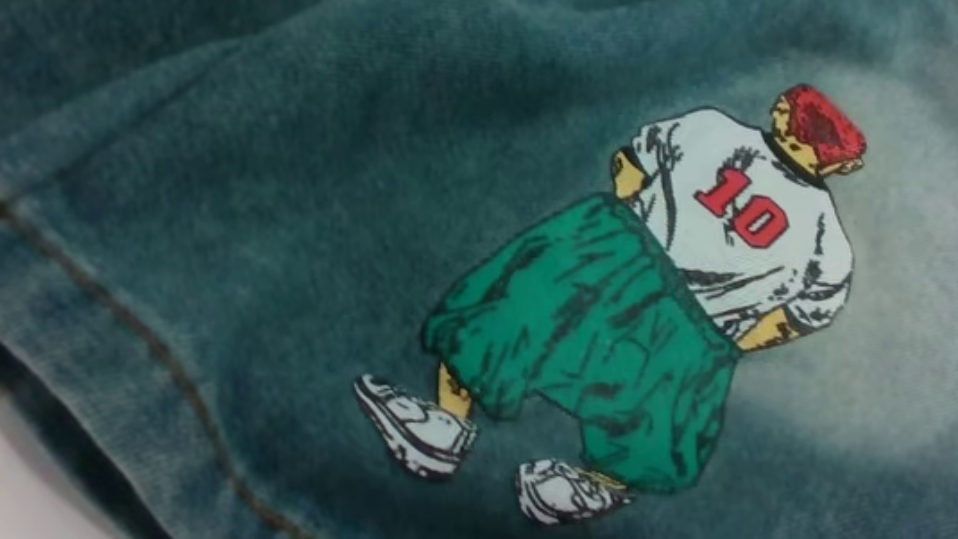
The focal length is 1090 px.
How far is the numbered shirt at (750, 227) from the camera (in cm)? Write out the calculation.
Actual span: about 5.6 cm
Edges: (673, 119), (821, 327)
Span in pixels = sqrt((821 - 673)^2 + (327 - 119)^2) = 255 px
Depth = focal length * actual span / span in pixels = 1090 * 5.6 / 255 = 23.9 cm
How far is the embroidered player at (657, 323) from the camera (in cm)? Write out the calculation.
Actual span: about 5.0 cm
Edges: (552, 217), (726, 393)
Span in pixels = sqrt((726 - 552)^2 + (393 - 217)^2) = 247 px
Depth = focal length * actual span / span in pixels = 1090 * 5.0 / 247 = 22.1 cm
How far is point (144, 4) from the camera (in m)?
0.204
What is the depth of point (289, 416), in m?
0.186
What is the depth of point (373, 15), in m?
0.207
